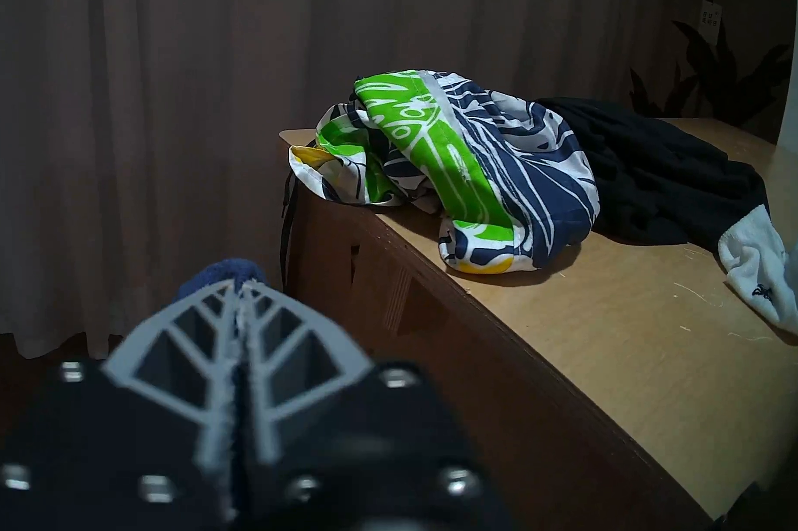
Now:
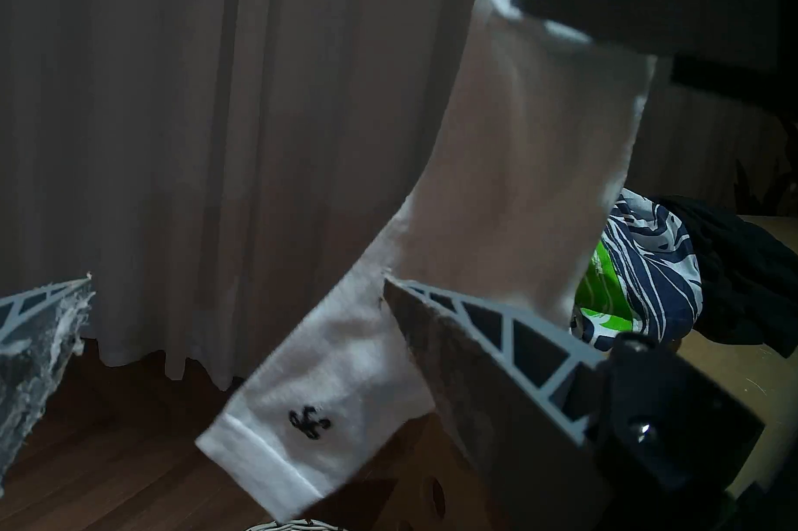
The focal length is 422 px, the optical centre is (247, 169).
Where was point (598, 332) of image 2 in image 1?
[473, 244]
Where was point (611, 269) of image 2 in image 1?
[480, 174]
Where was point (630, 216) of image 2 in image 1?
[500, 117]
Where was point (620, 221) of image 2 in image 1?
[488, 122]
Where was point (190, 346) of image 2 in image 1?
[110, 321]
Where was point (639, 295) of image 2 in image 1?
[517, 199]
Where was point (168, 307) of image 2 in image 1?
[78, 287]
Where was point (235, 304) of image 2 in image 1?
[148, 272]
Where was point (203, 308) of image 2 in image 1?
[115, 281]
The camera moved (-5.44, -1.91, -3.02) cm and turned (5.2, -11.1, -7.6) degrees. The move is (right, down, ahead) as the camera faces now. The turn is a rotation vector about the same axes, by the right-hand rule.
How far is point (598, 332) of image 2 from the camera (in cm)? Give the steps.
Match in image 1: (473, 244)
Lens distortion: too large to triangulate
Depth by eye: about 21.2 cm
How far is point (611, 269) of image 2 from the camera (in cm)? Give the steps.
Match in image 1: (480, 174)
Lens distortion: too large to triangulate
Depth by eye: about 22.4 cm
